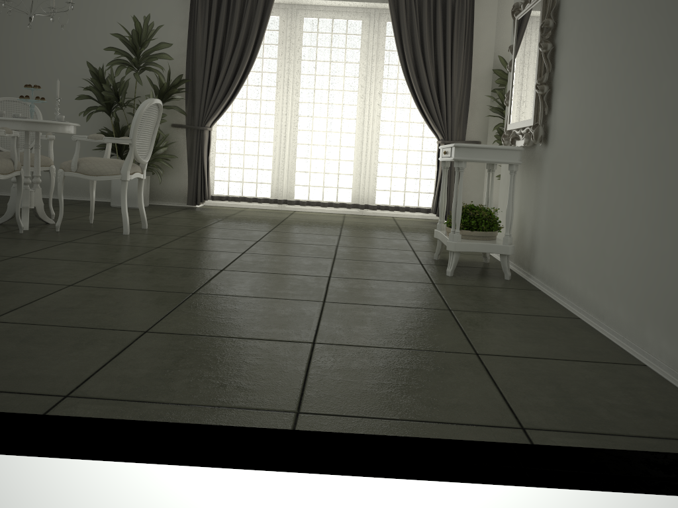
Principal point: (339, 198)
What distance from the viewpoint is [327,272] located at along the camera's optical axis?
345cm

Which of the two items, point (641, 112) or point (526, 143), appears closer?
point (641, 112)

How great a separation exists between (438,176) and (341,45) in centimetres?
190

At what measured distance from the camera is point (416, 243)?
494 cm

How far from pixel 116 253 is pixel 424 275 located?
1.91m

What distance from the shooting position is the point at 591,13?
113 inches

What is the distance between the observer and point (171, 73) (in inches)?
272

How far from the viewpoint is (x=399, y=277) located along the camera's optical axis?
134 inches

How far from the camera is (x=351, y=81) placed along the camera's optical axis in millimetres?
6808

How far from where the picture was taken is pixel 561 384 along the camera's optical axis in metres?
1.84

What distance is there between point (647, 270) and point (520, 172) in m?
1.81

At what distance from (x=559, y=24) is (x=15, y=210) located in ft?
13.6

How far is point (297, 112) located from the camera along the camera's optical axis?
6.80 meters

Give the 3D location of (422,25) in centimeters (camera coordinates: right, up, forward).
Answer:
(94, 194, 653)

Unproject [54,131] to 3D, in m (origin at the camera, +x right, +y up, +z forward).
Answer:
(-2.14, 0.50, 4.40)

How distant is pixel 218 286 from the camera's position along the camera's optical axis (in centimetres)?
293

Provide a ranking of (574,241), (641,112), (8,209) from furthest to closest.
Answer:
1. (8,209)
2. (574,241)
3. (641,112)

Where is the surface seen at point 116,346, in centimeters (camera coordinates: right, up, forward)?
(-74, -49, 195)

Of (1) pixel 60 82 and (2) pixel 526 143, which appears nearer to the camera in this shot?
(2) pixel 526 143

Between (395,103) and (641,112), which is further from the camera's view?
(395,103)

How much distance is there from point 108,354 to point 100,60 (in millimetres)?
5856

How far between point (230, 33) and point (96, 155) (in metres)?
2.18

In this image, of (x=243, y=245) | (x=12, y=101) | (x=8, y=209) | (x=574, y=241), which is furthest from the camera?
(x=12, y=101)
